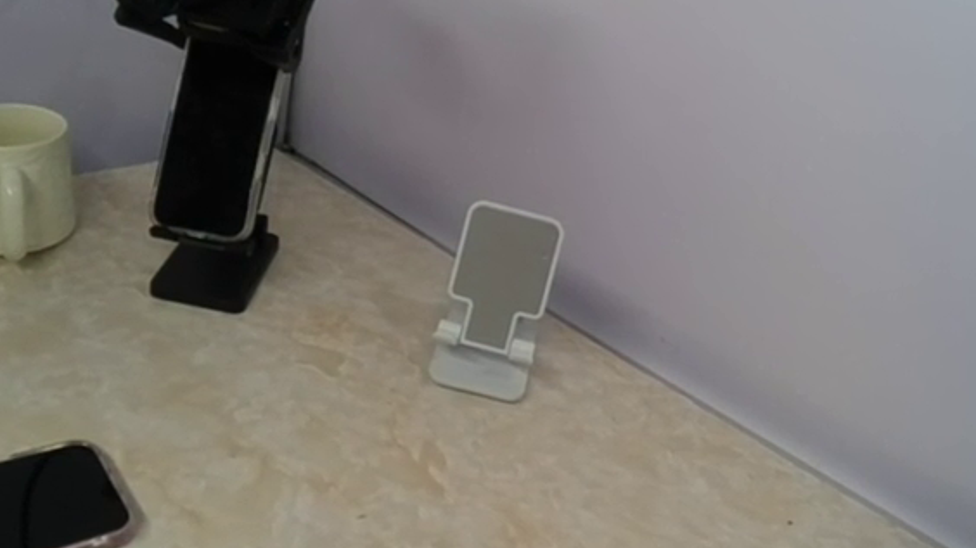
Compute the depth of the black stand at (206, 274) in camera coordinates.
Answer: ~61.8 centimeters
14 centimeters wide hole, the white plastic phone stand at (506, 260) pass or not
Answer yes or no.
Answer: yes
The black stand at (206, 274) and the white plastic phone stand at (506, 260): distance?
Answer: ~22.2 centimeters
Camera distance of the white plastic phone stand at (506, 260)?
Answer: ~58.1 centimeters
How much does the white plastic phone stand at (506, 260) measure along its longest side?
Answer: ~12.4 centimeters
